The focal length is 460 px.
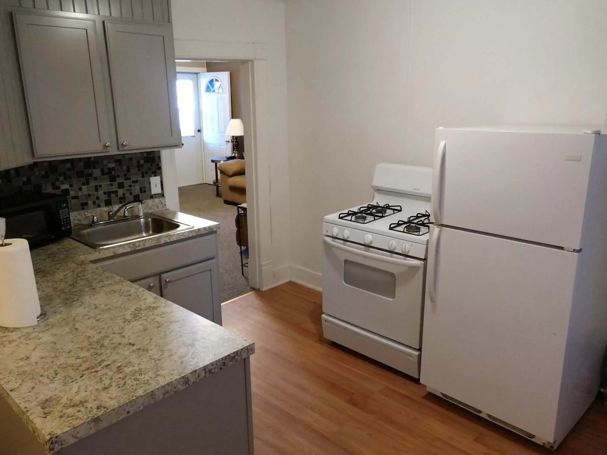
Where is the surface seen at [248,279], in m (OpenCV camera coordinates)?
(-0.53, 0.50, 4.43)

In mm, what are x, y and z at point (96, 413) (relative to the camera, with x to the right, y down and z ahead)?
(-509, 458, 1138)

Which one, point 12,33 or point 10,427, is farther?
point 12,33

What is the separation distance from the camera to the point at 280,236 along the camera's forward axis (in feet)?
13.9

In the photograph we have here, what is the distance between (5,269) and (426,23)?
2.75 meters

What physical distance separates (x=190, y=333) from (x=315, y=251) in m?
2.61

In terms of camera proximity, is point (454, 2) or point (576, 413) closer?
point (576, 413)

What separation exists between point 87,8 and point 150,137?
2.45ft

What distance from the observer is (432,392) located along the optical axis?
264cm

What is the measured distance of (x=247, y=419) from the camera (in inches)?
61.7

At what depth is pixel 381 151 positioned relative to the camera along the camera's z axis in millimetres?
3440

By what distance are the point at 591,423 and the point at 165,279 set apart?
249 cm

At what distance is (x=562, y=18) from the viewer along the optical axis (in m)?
2.43

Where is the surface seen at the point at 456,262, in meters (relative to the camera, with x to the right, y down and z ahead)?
(0.79, 0.18, 2.36)

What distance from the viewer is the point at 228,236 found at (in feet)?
18.8

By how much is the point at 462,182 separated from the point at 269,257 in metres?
2.27

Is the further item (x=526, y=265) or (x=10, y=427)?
(x=526, y=265)

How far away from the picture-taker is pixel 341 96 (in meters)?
3.61

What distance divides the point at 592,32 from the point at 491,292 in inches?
57.1

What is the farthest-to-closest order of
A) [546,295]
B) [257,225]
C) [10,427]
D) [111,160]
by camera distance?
[257,225]
[111,160]
[546,295]
[10,427]

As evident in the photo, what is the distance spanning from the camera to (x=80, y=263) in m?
2.25

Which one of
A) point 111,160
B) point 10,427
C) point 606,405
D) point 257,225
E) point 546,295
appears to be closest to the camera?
point 10,427

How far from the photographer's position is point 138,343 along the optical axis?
146cm
